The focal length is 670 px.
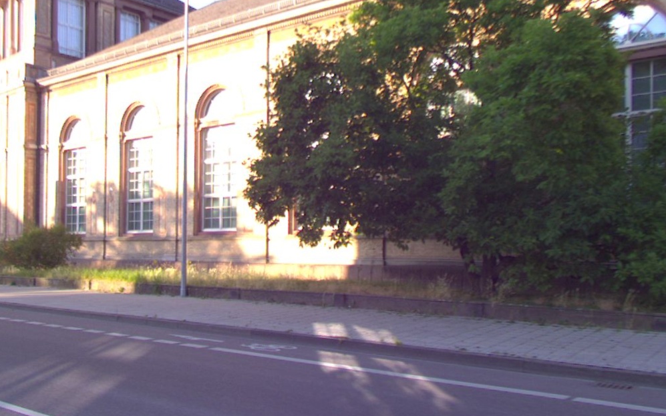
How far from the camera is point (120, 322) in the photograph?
1438 centimetres

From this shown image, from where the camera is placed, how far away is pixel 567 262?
537 inches

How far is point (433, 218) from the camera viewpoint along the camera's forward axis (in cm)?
1499

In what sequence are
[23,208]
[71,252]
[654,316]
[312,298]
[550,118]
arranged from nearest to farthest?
1. [550,118]
2. [654,316]
3. [312,298]
4. [71,252]
5. [23,208]

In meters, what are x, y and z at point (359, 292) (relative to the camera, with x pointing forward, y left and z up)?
(15.95, -0.60, -1.96)

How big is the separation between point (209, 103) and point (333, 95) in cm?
1411

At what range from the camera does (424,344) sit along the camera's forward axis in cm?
1060

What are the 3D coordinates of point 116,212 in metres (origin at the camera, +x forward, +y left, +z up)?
(29.69, 9.92, -0.17)

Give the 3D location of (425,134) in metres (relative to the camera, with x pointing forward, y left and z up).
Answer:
(16.18, -2.15, 1.68)

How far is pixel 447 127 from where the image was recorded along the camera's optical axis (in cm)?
1725

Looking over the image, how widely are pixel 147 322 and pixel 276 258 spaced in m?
10.5

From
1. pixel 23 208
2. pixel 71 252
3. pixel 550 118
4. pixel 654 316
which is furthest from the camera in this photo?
pixel 23 208

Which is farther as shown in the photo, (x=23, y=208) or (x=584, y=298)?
(x=23, y=208)

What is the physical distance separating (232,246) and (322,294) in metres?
10.2

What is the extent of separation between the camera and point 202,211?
27.0m

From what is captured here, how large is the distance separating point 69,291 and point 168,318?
29.6ft

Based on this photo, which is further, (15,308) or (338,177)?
(15,308)

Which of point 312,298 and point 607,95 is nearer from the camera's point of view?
point 607,95

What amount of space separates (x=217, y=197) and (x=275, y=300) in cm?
1068

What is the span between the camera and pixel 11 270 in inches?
977

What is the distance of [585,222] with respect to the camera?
41.5 feet

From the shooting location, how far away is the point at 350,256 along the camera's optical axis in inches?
887

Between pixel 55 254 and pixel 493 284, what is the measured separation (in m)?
17.6
